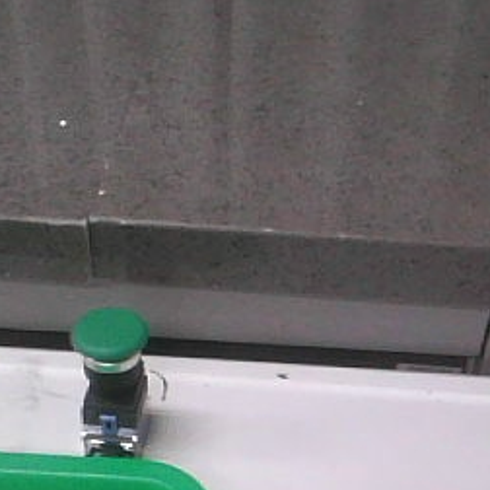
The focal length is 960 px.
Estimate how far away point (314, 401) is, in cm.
54.7
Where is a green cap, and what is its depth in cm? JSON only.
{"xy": [107, 337], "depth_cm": 46.7}
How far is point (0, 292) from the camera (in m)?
0.56
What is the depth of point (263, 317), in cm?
56.0
